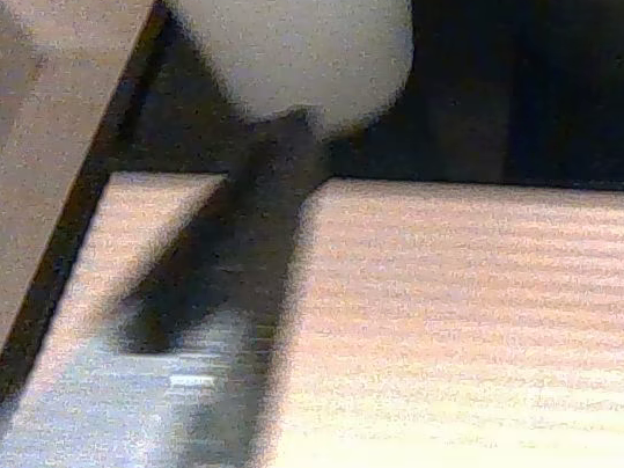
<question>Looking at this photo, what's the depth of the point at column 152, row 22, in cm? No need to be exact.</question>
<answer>That's 28 centimetres.</answer>
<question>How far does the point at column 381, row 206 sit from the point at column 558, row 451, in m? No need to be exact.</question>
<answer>They're about 0.08 metres apart.</answer>
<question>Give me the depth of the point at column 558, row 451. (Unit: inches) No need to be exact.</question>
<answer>Roughly 7 inches.</answer>
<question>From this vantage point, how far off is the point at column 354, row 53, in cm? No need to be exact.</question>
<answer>The camera is 21 centimetres from the point at column 354, row 53.</answer>
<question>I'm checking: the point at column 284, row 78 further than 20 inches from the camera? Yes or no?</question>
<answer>No</answer>
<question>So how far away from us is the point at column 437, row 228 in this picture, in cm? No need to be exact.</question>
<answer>The camera is 21 centimetres from the point at column 437, row 228.</answer>
